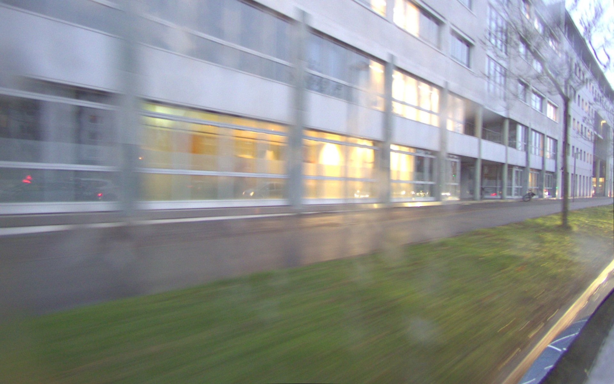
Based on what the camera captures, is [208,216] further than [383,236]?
Yes

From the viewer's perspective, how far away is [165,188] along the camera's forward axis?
8660 mm

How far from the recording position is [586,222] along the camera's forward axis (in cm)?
1136

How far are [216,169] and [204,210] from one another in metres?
1.34

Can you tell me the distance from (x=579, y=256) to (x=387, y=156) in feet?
28.5

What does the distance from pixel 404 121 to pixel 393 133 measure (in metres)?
1.45

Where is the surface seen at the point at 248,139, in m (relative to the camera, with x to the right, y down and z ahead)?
(-2.76, -2.42, 16.29)

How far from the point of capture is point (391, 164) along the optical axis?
48.2 ft

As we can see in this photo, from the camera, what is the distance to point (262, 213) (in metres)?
10.2

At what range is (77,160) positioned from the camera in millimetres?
7408

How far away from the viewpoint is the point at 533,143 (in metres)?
29.4

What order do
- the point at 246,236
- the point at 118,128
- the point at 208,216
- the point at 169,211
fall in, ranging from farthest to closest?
the point at 208,216, the point at 169,211, the point at 118,128, the point at 246,236

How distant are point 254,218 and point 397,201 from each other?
27.4ft

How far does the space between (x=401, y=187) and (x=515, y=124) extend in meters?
19.7

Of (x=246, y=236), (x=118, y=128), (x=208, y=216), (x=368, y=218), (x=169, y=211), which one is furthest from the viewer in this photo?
(x=368, y=218)

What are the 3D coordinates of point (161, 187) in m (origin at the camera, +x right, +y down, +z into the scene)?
(-3.84, -0.04, 8.59)

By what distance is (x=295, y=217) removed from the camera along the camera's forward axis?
10.1 m

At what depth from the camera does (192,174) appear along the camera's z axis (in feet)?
30.0

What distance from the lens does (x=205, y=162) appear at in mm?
9376

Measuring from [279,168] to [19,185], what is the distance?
267 inches

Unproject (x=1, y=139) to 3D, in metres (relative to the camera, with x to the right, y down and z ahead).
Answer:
(-6.25, -0.98, 6.59)

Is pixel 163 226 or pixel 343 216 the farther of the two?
pixel 343 216

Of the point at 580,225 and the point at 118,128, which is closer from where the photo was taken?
the point at 118,128
